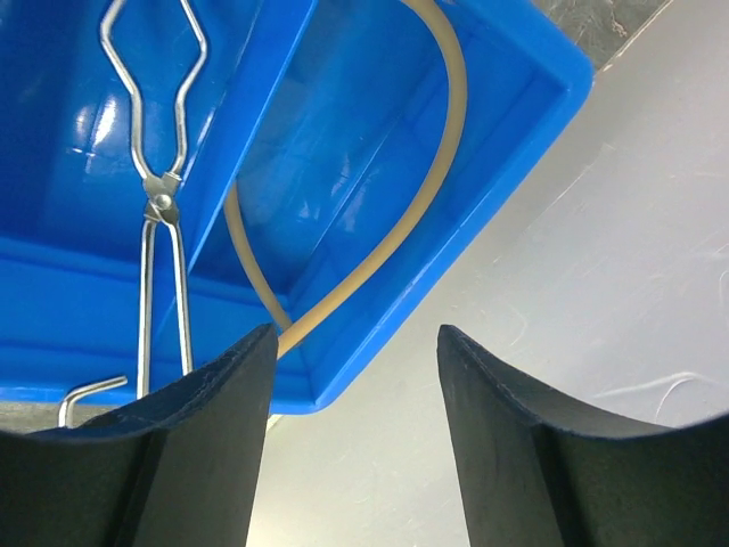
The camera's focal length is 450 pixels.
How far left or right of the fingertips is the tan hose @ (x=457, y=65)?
right 3.9 cm

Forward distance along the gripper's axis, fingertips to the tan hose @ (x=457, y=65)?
9.1 cm

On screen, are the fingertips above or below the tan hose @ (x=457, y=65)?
below

